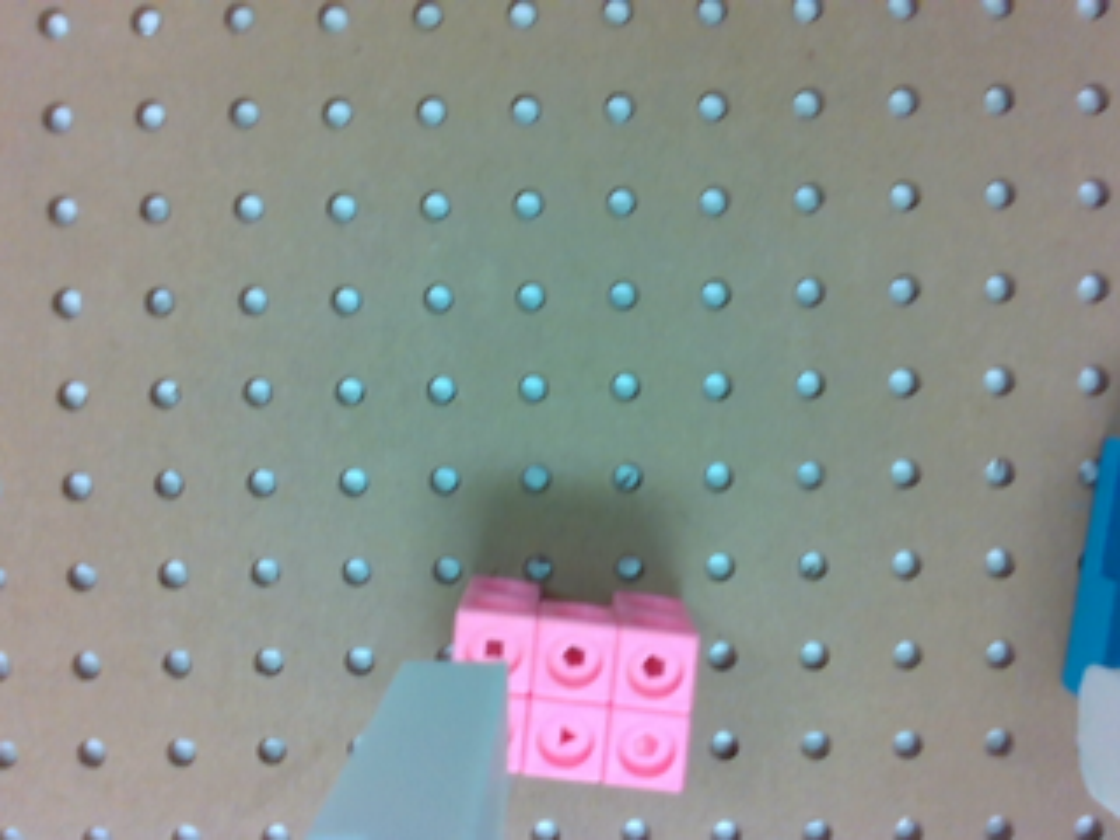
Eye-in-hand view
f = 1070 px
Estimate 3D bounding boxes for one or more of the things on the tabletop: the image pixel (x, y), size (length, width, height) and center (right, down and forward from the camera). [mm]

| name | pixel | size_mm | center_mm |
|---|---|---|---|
| pink toy block | [659, 642] | [21, 20, 40] | [23, 58, 279] |
| pink toy block | [495, 617] | [22, 19, 40] | [-16, 54, 279] |

